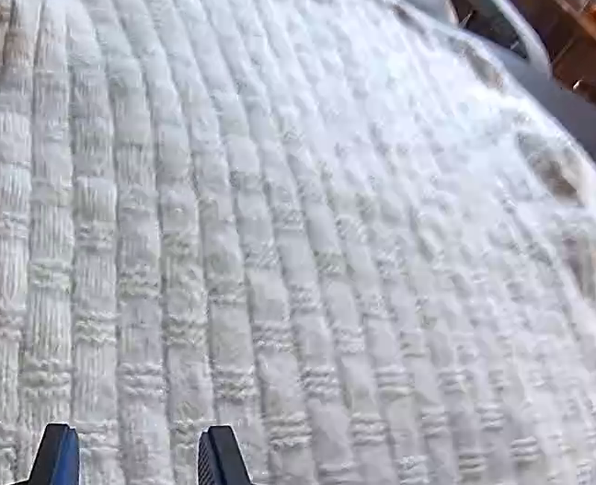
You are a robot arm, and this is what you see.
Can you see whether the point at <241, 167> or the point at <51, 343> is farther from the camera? The point at <241, 167>.
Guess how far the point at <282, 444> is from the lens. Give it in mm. About 177 mm.
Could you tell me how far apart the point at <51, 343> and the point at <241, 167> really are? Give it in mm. About 120 mm.
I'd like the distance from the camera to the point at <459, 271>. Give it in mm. About 284 mm.
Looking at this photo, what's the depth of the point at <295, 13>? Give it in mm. About 391 mm.
